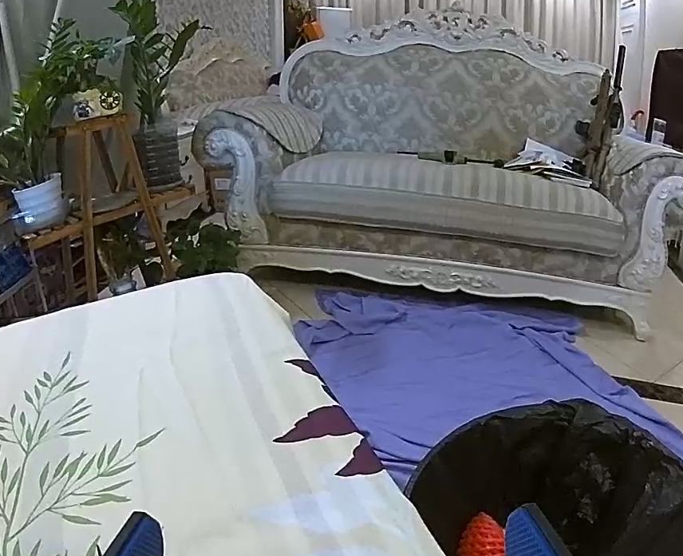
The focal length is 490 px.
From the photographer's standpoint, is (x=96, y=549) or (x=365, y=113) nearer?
(x=96, y=549)

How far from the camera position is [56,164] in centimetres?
126.8

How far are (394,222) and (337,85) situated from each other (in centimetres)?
92.1

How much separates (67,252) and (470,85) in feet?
5.779

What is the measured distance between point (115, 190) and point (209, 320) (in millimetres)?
1189

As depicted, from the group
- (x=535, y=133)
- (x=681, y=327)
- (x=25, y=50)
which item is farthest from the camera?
(x=535, y=133)

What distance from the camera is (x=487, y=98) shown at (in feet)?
6.693

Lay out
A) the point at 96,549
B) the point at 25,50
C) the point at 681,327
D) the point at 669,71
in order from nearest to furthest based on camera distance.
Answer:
the point at 96,549 → the point at 25,50 → the point at 681,327 → the point at 669,71

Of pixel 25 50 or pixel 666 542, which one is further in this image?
pixel 25 50

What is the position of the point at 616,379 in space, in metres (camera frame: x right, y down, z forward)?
(0.874, 0.280, 1.354)

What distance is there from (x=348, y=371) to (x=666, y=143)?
10.222 feet

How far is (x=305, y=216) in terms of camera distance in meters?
1.754

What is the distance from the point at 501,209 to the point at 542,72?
95.2cm

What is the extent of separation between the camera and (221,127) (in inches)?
67.67

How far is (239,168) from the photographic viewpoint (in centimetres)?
175.3

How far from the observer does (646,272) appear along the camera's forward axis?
150.1cm

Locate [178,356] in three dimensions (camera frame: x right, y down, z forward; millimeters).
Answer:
(-120, 55, 344)

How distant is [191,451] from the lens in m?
0.253

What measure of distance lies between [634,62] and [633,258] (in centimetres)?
384.5

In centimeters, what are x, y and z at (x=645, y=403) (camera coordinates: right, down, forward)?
(91.1, 32.3, 122.6)

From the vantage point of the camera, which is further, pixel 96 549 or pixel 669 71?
pixel 669 71

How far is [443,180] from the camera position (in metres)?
1.622

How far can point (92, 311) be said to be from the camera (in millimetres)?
422
